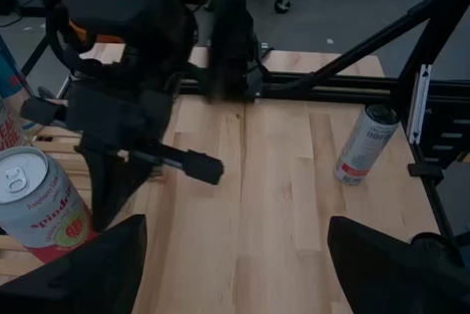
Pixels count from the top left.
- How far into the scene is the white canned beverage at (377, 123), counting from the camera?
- I'd say 46.6 centimetres.
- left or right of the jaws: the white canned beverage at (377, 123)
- Right, judging by the image.
